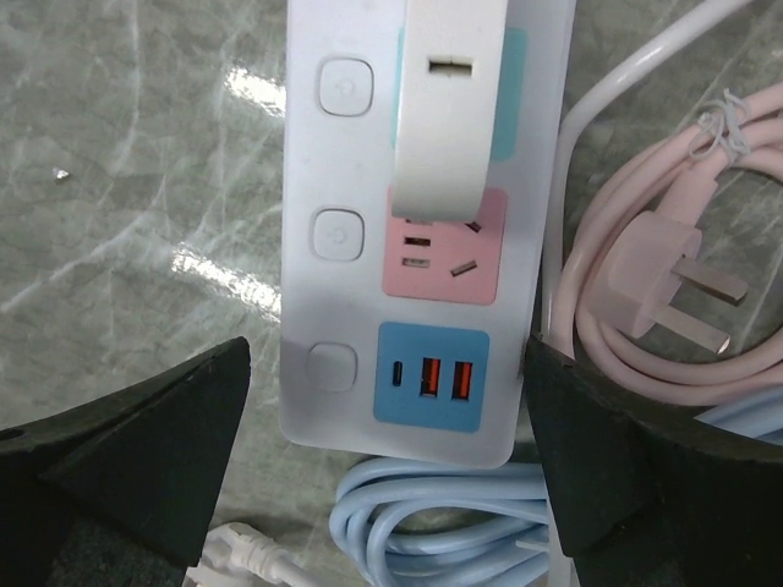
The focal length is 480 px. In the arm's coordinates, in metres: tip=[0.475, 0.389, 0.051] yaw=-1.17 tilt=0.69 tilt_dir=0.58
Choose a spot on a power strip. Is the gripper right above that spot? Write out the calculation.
Power strip: at (406, 314)
Going straight down, the gripper lands at: (383, 350)
Gap right in the image ~ 0.007 m
Gap up in the image ~ 0.012 m
Image right, in the arm's axes = (cos(yaw), sin(yaw)) = (cos(-1.17), sin(-1.17)) = (0.390, -0.921)
Image up, in the arm's axes = (-sin(yaw), cos(yaw)) = (0.921, 0.390)
Move = gap right * image right + gap up * image up = 0.007 * (0.390, -0.921) + 0.012 * (0.921, 0.390) = (0.014, -0.002) m
New position = tip + move = (0.475, 0.389) + (0.014, -0.002) = (0.489, 0.387) m
Distance to move = sqrt(0.014**2 + (-0.002)**2) = 0.014 m
Lined up (within 0.02 m)? 0.014 < 0.02, so yes
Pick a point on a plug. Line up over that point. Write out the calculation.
Plug: at (649, 263)
Going straight down, the gripper lands at: (383, 350)
Gap right in the image ~ 0.075 m
Gap up in the image ~ 0.029 m
Image right, in the arm's axes = (cos(yaw), sin(yaw)) = (cos(-1.17), sin(-1.17)) = (0.390, -0.921)
Image up, in the arm's axes = (-sin(yaw), cos(yaw)) = (0.921, 0.390)
Move = gap right * image right + gap up * image up = 0.075 * (0.390, -0.921) + 0.029 * (0.921, 0.390) = (0.056, -0.058) m
New position = tip + move = (0.475, 0.389) + (0.056, -0.058) = (0.531, 0.331) m
Distance to move = sqrt(0.056**2 + (-0.058)**2) = 0.081 m
Already lined up (within 0.02 m)? 0.081 >= 0.02, so no
